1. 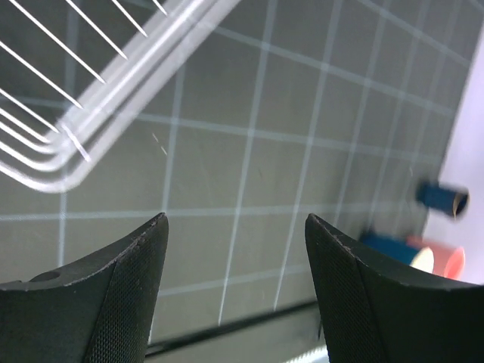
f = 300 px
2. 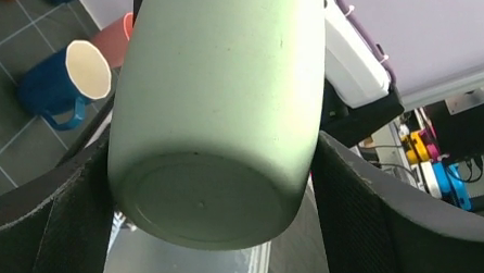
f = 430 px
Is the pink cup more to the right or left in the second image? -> Left.
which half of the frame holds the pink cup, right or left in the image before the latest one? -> Right.
